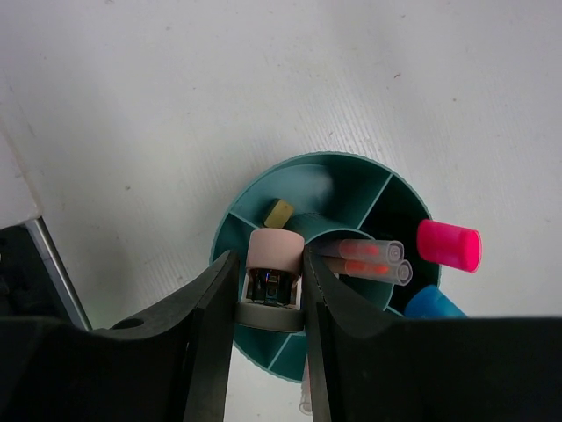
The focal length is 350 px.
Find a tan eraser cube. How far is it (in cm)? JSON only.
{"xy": [279, 212], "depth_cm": 24.6}
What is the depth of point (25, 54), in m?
0.273
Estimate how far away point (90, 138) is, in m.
0.284
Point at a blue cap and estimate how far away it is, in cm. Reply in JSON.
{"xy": [435, 303], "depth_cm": 21.1}
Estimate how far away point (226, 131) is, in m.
0.296
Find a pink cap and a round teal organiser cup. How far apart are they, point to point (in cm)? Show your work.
Pink cap: at (450, 245), depth ~ 19.7 cm
Round teal organiser cup: at (351, 180), depth ~ 25.9 cm
Difference in the image plane ~ 6.2 cm
Depth difference = 25.9 - 19.7 = 6.2 cm
Distance = sqrt(difference in the image plane**2 + depth difference**2) = sqrt(6.2**2 + 6.2**2) = 8.8 cm
